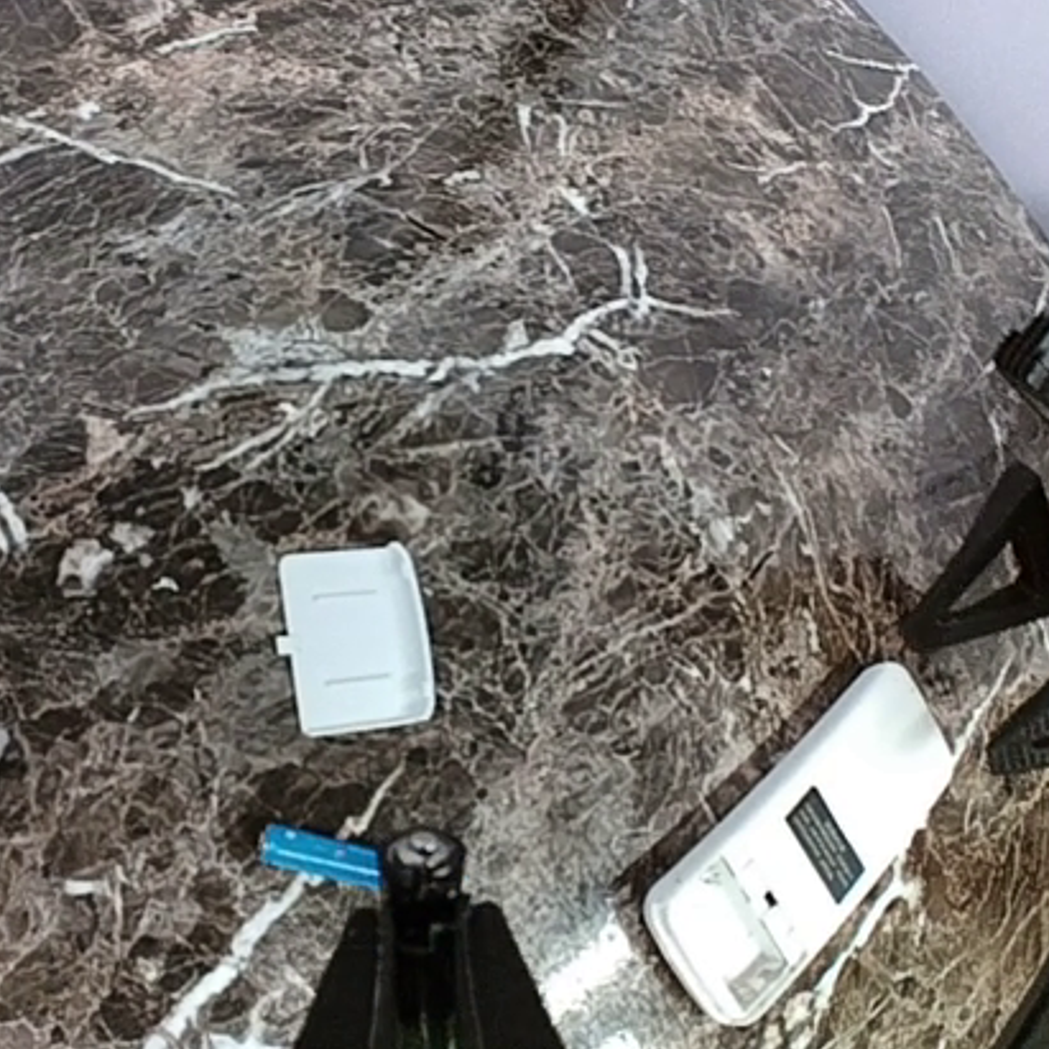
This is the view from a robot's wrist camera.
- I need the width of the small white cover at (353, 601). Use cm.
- 4.0 centimeters.
